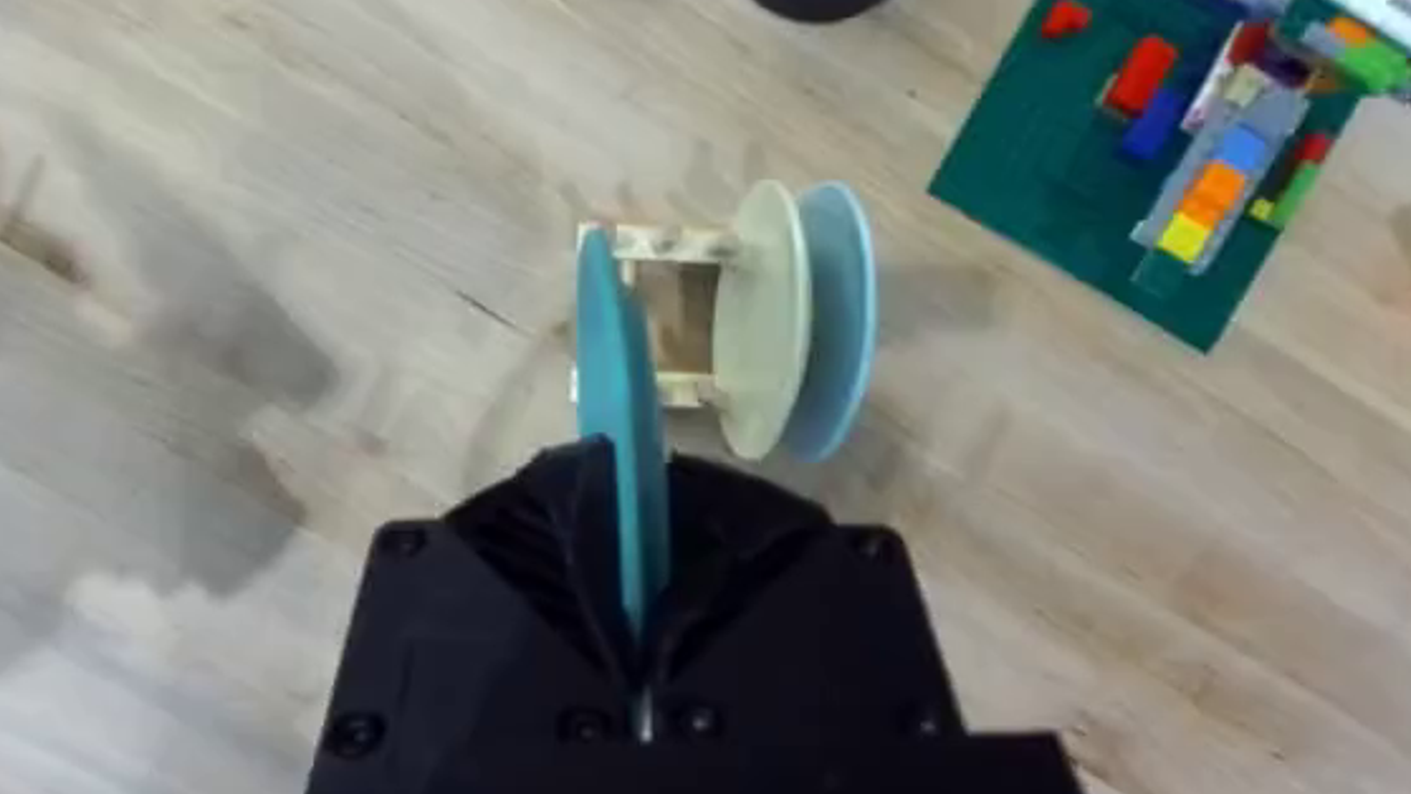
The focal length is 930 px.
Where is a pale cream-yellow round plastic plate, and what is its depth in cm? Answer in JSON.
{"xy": [764, 287], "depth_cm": 37.3}
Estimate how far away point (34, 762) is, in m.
0.450
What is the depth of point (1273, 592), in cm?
46.0
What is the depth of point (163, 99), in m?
0.432
